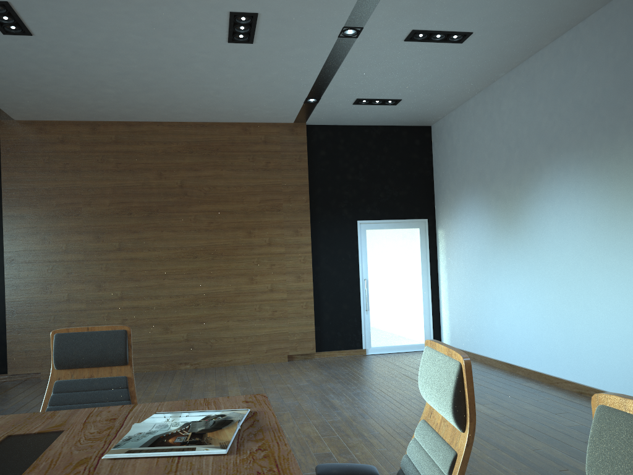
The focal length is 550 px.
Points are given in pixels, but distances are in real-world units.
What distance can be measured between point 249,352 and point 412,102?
4.40 meters

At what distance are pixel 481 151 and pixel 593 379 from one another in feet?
11.1

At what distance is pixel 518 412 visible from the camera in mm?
5007

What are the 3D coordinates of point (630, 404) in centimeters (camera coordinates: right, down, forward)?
(51, 23, 89)

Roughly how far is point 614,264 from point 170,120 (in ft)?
20.3

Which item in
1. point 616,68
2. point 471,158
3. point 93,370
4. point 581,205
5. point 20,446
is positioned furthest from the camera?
point 471,158

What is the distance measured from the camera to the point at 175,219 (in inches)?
323

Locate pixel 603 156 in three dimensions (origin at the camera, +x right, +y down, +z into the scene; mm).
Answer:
(2712, -1001, 5173)

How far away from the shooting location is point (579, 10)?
5.17 m

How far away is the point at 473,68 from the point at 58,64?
186 inches

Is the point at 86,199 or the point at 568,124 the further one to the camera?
the point at 86,199

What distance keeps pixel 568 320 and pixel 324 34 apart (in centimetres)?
388

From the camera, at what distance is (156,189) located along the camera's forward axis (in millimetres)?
8165

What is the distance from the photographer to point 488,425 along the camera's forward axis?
4622 mm

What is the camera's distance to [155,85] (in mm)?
6656

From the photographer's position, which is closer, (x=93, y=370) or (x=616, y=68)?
(x=93, y=370)

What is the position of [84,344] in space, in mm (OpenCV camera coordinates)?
(-1181, 418, 2793)

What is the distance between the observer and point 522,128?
6494mm

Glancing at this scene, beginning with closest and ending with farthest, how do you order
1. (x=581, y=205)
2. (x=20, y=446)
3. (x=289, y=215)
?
1. (x=20, y=446)
2. (x=581, y=205)
3. (x=289, y=215)

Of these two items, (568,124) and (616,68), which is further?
(568,124)

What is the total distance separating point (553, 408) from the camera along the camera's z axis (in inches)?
200

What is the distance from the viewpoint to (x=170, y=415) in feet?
7.12

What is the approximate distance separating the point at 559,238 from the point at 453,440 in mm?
4973
